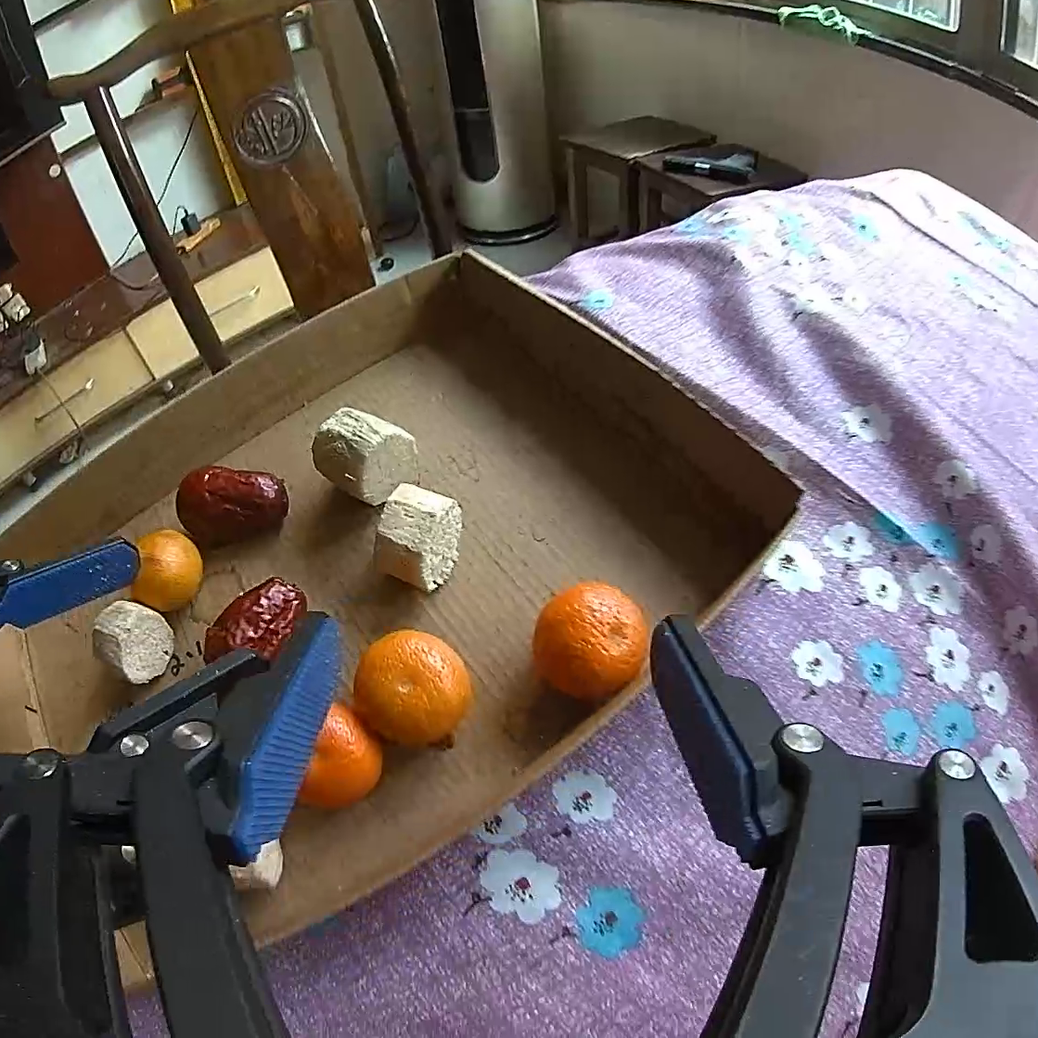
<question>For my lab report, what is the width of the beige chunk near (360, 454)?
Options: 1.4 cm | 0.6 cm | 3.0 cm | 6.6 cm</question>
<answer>3.0 cm</answer>
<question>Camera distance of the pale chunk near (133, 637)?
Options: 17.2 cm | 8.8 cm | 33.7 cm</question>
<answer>17.2 cm</answer>
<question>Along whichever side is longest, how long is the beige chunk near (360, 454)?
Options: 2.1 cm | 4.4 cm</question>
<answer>4.4 cm</answer>
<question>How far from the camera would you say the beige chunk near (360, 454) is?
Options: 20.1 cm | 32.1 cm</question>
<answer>20.1 cm</answer>
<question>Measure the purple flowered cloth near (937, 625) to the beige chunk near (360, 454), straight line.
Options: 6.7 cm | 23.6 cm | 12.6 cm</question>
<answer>23.6 cm</answer>
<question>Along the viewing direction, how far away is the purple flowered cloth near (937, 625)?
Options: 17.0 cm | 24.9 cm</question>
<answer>17.0 cm</answer>
